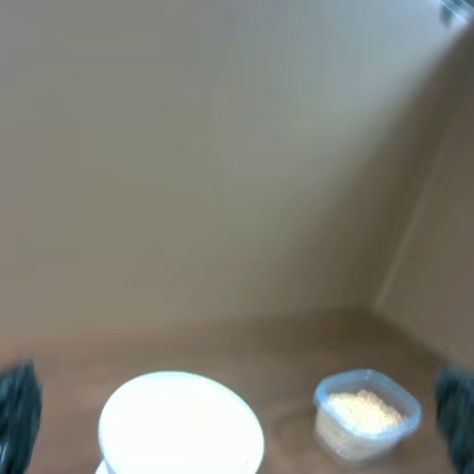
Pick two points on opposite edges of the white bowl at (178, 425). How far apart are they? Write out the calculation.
Physical size ≈ 16.8 cm
Opposite edges: (99, 422), (257, 422)
Size in the image = 257 − 99 = 158 px
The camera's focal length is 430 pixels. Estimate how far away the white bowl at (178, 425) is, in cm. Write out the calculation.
Distance from the camera = focal length × physical size / size in the image = 430 × 16.8 / 158 = 45.7 cm
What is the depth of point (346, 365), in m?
0.85
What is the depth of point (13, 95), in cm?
52.3
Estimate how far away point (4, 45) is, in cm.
49.6
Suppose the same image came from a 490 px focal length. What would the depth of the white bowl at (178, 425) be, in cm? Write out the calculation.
Distance from the camera = focal length × physical size / size in the image = 490 × 16.8 / 158 = 52.1 cm
